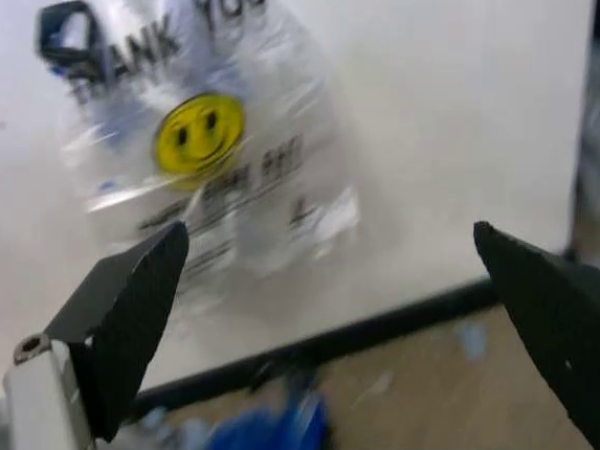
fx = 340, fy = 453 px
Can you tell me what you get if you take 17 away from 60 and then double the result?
You get 86, because 60 minus 17 is 43 and twice 43 is 86.
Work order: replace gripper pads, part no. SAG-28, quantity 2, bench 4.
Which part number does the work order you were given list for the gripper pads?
The part number listed is SAG-28.
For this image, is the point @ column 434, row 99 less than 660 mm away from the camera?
Yes
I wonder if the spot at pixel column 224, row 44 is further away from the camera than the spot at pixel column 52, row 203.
No
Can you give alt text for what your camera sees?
A see-through bag with a yellow smiley face lies on a white surface between two dark gripper fingers.
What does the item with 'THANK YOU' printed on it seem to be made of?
Thin, clear plastic
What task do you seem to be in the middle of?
Probably reaching to pick up a bag
